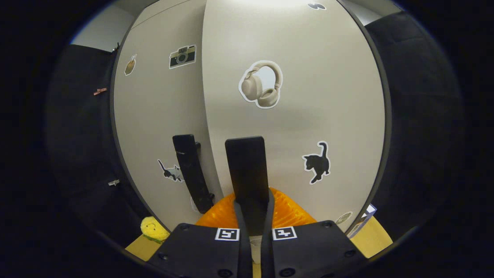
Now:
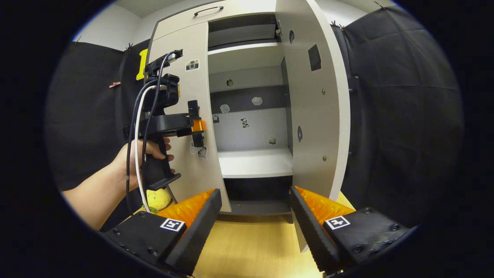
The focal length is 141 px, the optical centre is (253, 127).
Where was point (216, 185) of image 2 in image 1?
hidden
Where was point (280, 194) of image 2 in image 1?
hidden
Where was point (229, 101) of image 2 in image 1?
hidden
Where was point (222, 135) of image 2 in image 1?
hidden
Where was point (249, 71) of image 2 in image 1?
hidden
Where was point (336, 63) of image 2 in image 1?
moved
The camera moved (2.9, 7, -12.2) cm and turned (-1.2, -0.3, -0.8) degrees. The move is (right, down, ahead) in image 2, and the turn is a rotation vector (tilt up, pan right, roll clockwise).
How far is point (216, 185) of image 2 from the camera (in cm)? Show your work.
Same point in image 1: hidden, so can't triangulate
Estimated depth ≈ 44.1 cm
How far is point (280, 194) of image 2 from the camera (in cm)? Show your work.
Same point in image 1: hidden, so can't triangulate
Estimated depth ≈ 57.5 cm
